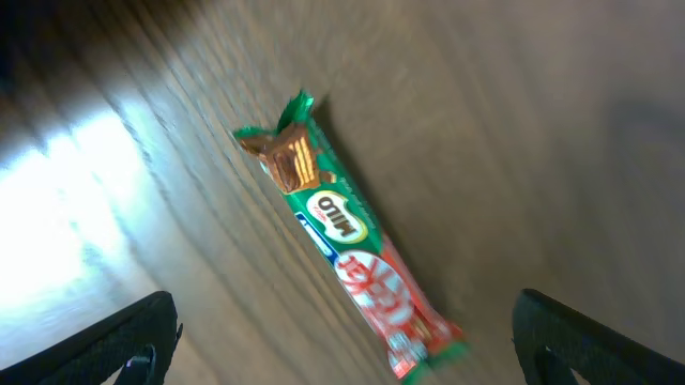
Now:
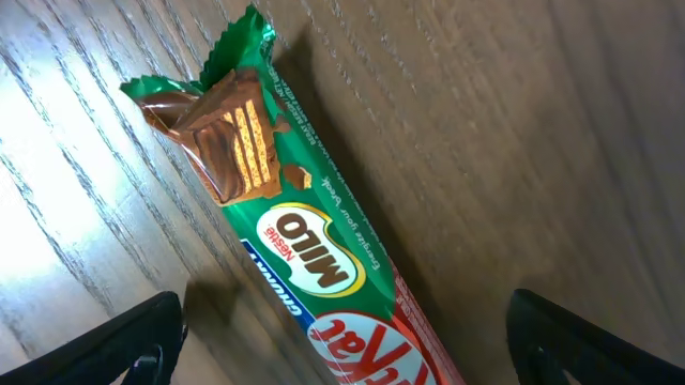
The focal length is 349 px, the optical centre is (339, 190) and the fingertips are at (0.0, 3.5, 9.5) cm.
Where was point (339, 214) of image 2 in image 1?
[351, 197]
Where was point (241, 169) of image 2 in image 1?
[298, 174]
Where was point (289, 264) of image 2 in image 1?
[324, 225]
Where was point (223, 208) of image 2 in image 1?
[288, 195]
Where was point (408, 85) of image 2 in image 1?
[386, 125]
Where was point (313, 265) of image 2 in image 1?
[338, 225]
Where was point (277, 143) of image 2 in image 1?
[317, 159]
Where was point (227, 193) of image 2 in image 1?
[291, 186]
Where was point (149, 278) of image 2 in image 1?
[236, 244]
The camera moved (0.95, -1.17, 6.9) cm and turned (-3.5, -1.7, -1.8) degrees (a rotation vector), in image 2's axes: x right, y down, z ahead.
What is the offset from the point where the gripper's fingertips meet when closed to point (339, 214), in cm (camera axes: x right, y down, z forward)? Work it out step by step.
In image 1: (351, 197)
Lens distortion: small
With the camera's turn undone = (351, 197) rotated by (3.5, 1.7, 1.8) degrees = (362, 176)
Shift in y = 176 − 214 = -38 px
Pixels from centre = 176 − 190 = -14 px
Depth = (focal length × move down − pixels from centre × move ahead) / shift = (349 × (-1.17) − (-14) × 6.9) / (-38) = (-408.33 − (-96.6)) / (-38) = -311.73 / (-38) = 8.2 cm
Right of the camera = (x − centre x) × depth / focal length = (339 − 339) × 8.2 / 349 = 0.0 cm
Down from the camera = (y − centre y) × depth / focal length = (214 − 190) × 8.2 / 349 = 0.6 cm
Offset = (right, down, depth) − fingertips = (0.0, 0.6, 8.2) − (0.0, 3.5, 9.5) = (0.0, -2.9, -1.3) cm
Would the fingertips close on that exact spot? no
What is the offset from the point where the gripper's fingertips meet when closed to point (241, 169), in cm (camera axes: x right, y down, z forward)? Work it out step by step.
In image 1: (298, 174)
Lens distortion: small
With the camera's turn undone = (298, 174) rotated by (3.5, 1.7, 1.8) degrees = (309, 152)
Shift in x = 309 − 241 = 68 px
Pixels from centre = 309 − 339 = -30 px
Depth = (focal length × move right − pixels from centre × move ahead) / shift = (349 × 0.95 − (-30) × 6.9) / 68 = (331.55 − (-207)) / 68 = 538.55 / 68 = 7.9 cm
Right of the camera = (x − centre x) × depth / focal length = (241 − 339) × 7.9 / 349 = -2.2 cm
Down from the camera = (y − centre y) × depth / focal length = (169 − 190) × 7.9 / 349 = -0.5 cm
Offset = (right, down, depth) − fingertips = (-2.2, -0.5, 7.9) − (0.0, 3.5, 9.5) = (-2.2, -4.0, -1.6) cm
Would the fingertips close on that exact spot? no
